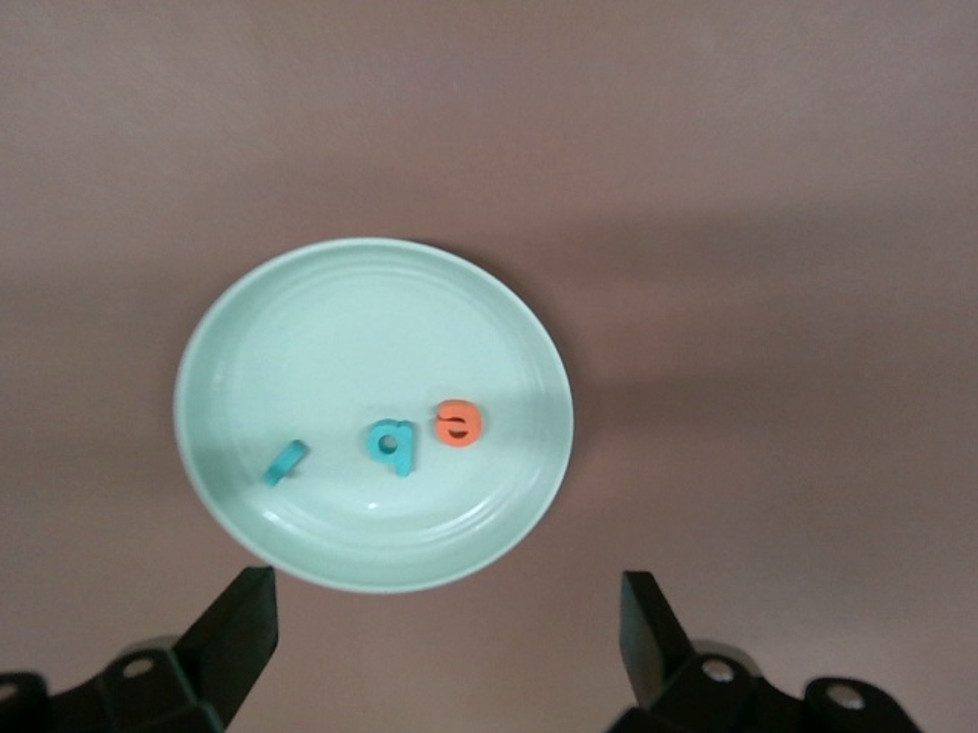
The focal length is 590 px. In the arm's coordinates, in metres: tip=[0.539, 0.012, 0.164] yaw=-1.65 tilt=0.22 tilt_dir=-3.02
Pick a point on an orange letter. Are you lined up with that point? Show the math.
Orange letter: at (460, 420)
Going straight down, the gripper lands at: (455, 383)
Offset right in the image ≈ 0.003 m
Offset up in the image ≈ -0.022 m
Image right, in the arm's axes = (cos(yaw), sin(yaw)) = (cos(-1.65), sin(-1.65)) = (-0.079, -0.997)
Image up, in the arm's axes = (-sin(yaw), cos(yaw)) = (0.997, -0.079)
Move = offset right · image right + offset up · image up = 0.003 · (-0.079, -0.997) + (-0.022) · (0.997, -0.079) = (-0.022, -0.001) m
Goal = tip + move = (0.539, 0.012) + (-0.022, -0.001) = (0.517, 0.011) m
Length of the move = √((-0.022)² + (-0.001)²) = 0.022 m
Lined up (within 0.02 m)? 0.022 ≥ 0.02, so no
